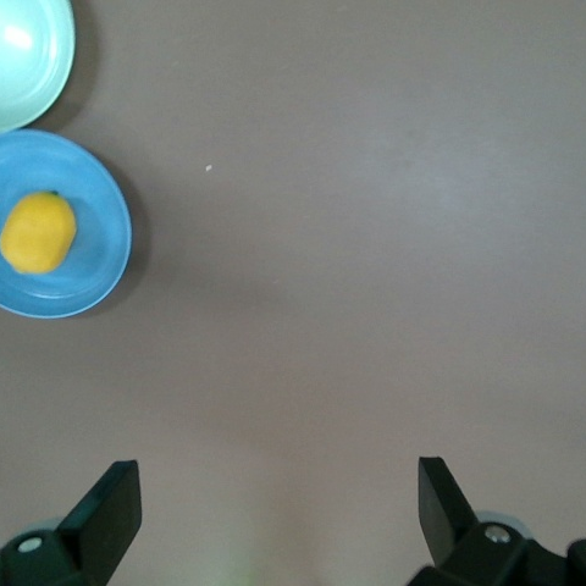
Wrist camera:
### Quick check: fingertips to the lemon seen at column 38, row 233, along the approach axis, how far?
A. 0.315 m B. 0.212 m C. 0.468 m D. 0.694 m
A. 0.315 m

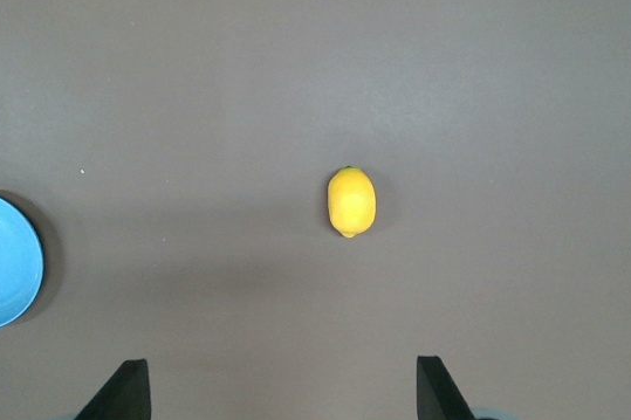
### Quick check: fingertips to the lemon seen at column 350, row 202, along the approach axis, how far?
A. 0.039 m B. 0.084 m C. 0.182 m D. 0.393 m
D. 0.393 m

